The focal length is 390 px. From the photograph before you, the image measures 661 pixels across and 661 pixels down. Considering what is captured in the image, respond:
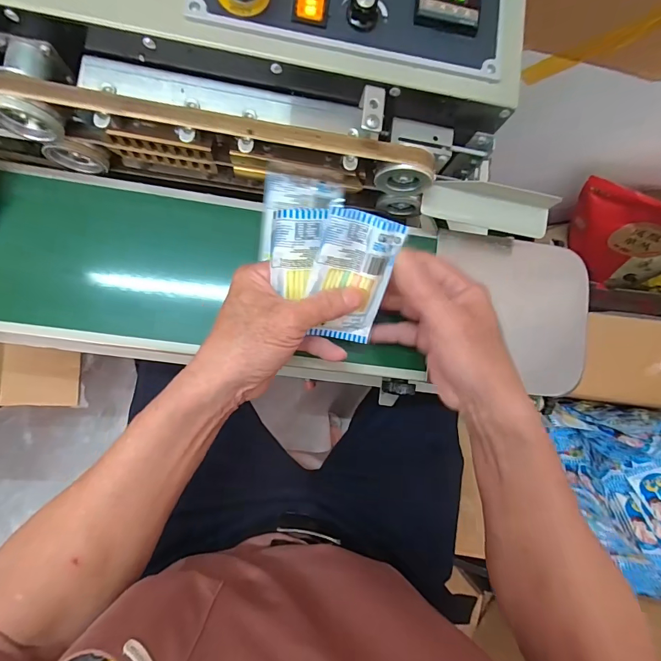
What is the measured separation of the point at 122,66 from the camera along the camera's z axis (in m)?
0.29

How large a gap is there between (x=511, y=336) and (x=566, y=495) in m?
0.20

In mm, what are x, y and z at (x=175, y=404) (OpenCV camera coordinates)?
(-105, 50, 265)

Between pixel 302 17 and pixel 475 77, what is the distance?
135 millimetres

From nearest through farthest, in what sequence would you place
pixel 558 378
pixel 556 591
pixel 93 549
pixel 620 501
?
pixel 93 549 < pixel 556 591 < pixel 558 378 < pixel 620 501

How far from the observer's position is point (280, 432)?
3.256ft

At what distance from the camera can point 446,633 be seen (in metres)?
0.26

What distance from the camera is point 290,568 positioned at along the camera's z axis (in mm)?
313

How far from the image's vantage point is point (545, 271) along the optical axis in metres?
0.41

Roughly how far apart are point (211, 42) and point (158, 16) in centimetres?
8.7

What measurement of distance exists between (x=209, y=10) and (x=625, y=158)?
93.4 cm

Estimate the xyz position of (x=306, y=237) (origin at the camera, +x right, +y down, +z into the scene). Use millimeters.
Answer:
(-18, -67, 285)

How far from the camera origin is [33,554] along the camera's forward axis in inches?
9.65

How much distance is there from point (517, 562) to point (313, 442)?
29.09 inches

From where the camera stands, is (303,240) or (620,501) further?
(620,501)

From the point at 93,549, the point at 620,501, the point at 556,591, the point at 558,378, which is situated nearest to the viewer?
the point at 93,549

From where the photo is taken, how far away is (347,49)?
0.938ft

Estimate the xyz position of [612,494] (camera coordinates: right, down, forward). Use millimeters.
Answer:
(476, 277, 664)

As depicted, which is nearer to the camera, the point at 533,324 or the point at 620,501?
the point at 533,324

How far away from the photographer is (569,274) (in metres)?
0.40

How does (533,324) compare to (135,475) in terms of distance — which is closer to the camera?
(135,475)

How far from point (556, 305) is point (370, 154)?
0.835 feet

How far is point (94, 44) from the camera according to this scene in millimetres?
291
